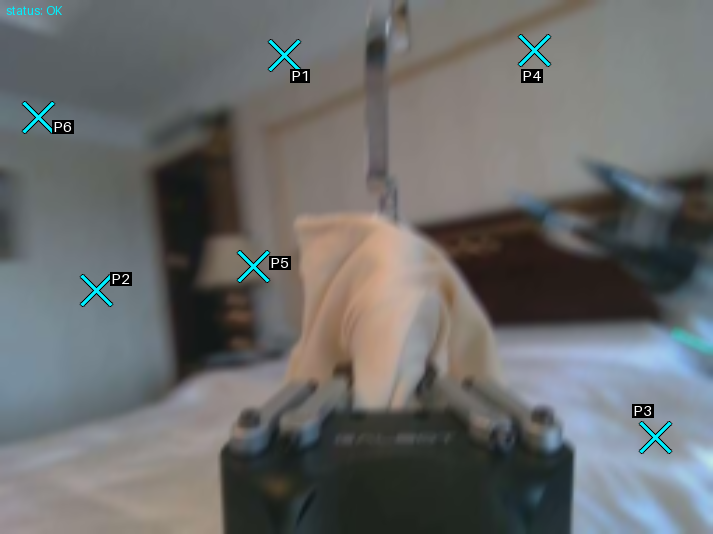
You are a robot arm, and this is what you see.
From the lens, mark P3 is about 2.6 feet away.
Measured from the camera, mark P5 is 9.2 feet away.
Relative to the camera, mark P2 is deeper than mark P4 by 4.9 feet.
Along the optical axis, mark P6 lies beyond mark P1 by 1.5 feet.
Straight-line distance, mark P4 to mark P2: 11.0 feet.
